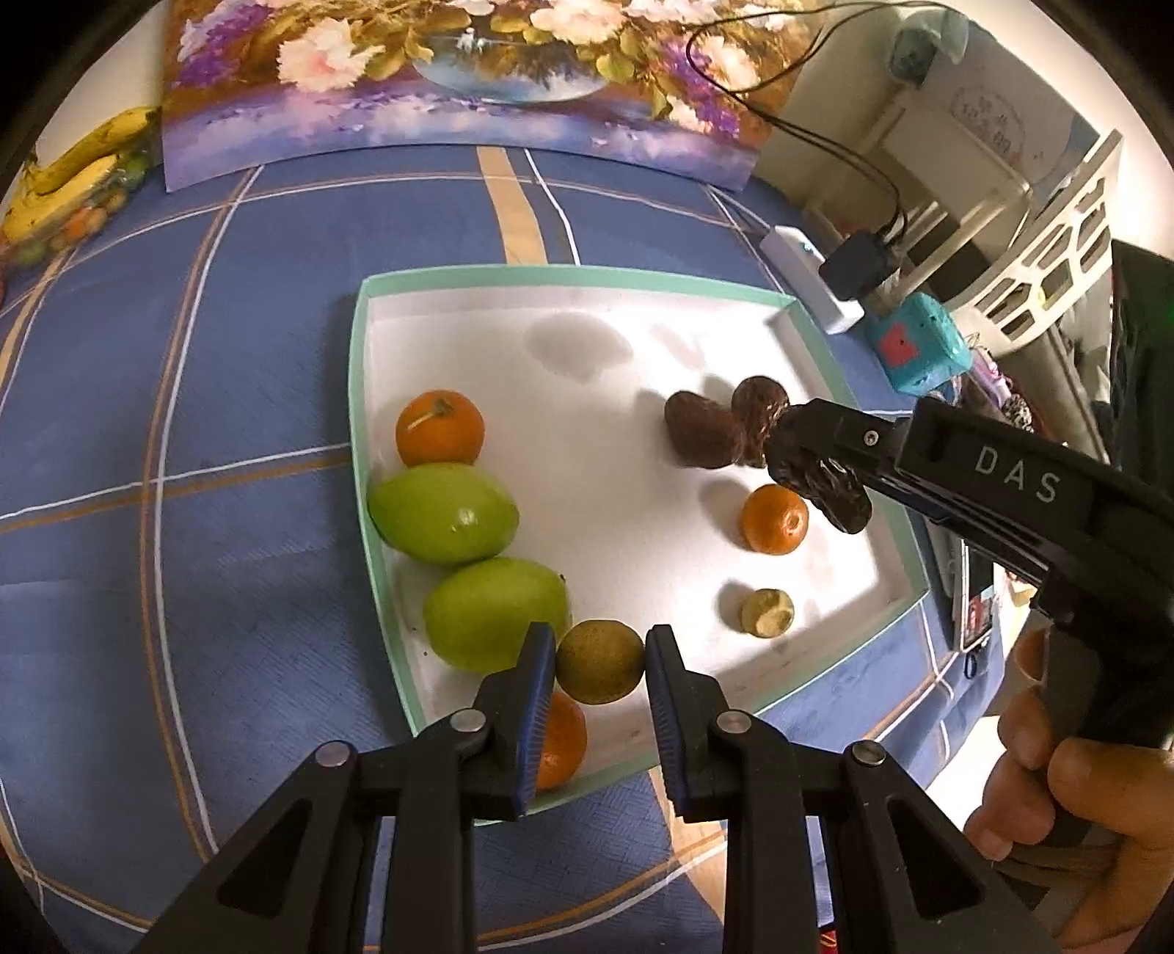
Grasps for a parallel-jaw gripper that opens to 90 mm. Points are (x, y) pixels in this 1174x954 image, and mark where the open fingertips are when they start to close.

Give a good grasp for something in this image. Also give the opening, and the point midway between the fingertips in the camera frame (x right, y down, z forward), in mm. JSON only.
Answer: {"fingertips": [[746, 569], [765, 661]], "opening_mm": 46, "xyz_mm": [79, 49, 206]}

